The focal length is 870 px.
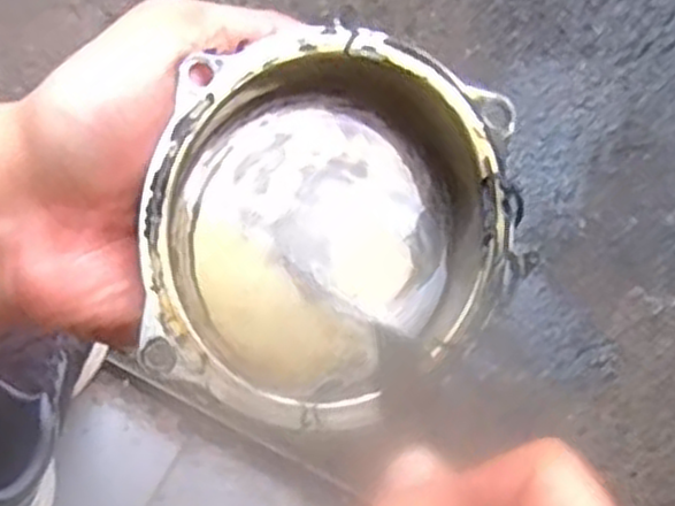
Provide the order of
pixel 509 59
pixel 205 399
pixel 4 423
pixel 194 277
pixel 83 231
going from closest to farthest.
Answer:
pixel 83 231, pixel 194 277, pixel 4 423, pixel 205 399, pixel 509 59

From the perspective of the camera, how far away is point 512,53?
91.8 cm

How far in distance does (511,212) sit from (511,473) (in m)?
0.073

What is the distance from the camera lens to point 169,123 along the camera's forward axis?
0.231 meters

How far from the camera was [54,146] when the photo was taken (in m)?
0.223

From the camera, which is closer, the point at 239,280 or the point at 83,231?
the point at 83,231

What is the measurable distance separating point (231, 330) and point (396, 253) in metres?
0.056

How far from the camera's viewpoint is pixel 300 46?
0.795 feet

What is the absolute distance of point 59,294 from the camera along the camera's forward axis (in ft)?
0.758

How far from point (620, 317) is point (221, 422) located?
0.388 metres

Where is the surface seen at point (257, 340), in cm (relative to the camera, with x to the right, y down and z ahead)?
(-2.4, 2.6, 25.8)

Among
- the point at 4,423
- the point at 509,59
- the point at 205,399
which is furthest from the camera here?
the point at 509,59

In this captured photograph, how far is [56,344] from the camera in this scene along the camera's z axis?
0.710 m

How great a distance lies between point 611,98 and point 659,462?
37.0 cm

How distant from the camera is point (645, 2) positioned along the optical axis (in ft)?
3.109

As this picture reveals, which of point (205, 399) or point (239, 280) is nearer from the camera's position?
point (239, 280)

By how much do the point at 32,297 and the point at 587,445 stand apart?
65.6 centimetres

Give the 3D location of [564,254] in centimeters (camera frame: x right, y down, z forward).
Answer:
(21.9, 0.2, 85.0)

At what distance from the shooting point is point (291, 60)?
0.243 m

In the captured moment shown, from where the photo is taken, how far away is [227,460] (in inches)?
30.44

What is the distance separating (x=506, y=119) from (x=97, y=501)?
24.49 inches

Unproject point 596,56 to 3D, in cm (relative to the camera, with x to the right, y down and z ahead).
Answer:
(27.1, -20.5, 92.7)

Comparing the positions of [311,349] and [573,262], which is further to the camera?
[573,262]
